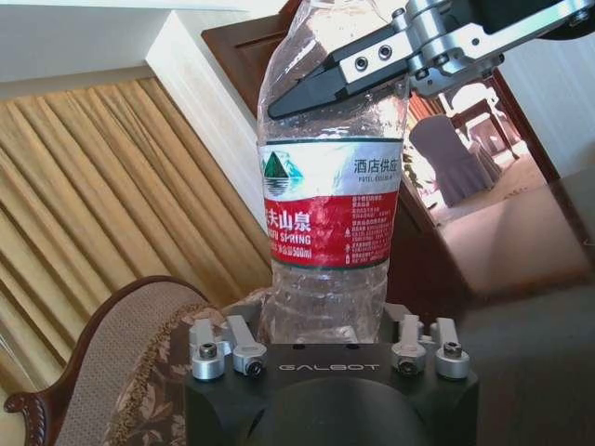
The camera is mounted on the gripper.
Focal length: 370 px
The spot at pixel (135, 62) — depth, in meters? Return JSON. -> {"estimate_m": 2.337}
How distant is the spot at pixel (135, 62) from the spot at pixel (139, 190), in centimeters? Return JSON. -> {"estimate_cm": 82.4}
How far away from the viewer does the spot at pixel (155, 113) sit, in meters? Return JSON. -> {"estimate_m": 2.735}
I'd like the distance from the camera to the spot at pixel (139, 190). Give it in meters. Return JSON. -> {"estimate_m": 2.447}
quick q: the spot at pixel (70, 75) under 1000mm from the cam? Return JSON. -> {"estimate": false}
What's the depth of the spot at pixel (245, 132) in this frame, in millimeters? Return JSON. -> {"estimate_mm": 2176}
